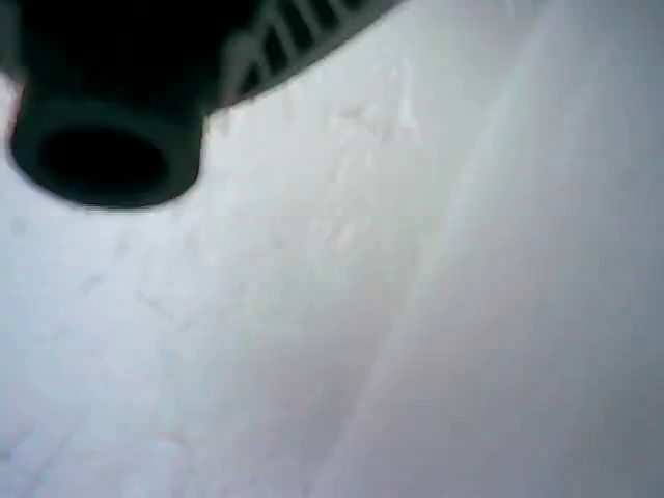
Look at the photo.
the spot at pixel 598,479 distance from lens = 25.4 centimetres
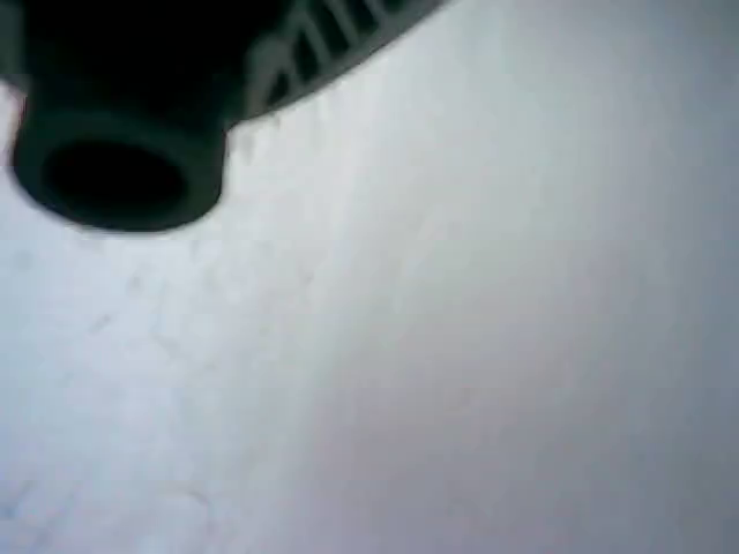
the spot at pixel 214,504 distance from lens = 23.1 centimetres
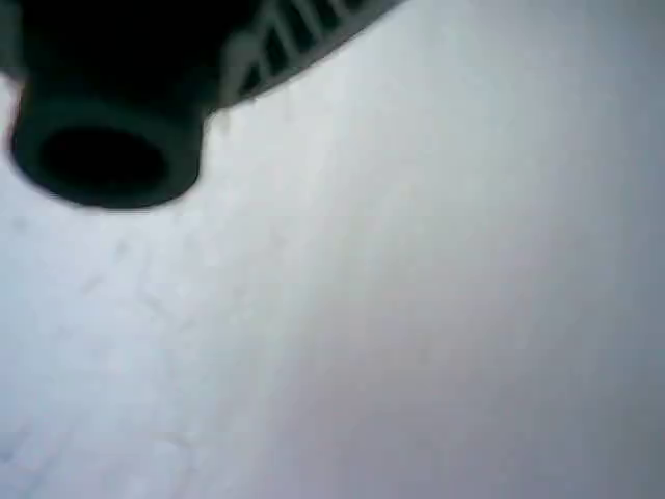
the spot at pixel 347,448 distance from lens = 23.6 centimetres
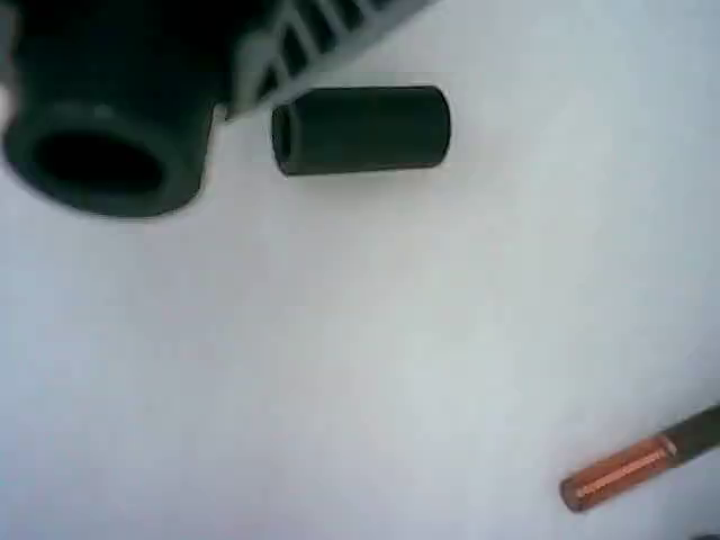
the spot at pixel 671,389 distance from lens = 20.2 centimetres
